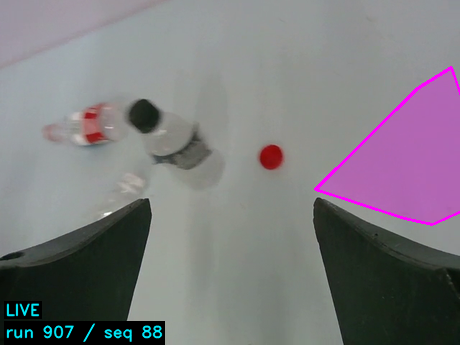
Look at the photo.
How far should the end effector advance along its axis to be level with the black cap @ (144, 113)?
Roughly 12.8 cm.
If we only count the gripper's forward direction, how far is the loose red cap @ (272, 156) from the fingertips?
About 16.4 cm, forward only.
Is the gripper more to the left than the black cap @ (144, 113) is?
no
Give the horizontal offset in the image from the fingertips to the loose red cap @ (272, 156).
My estimate is 5.1 cm to the right.
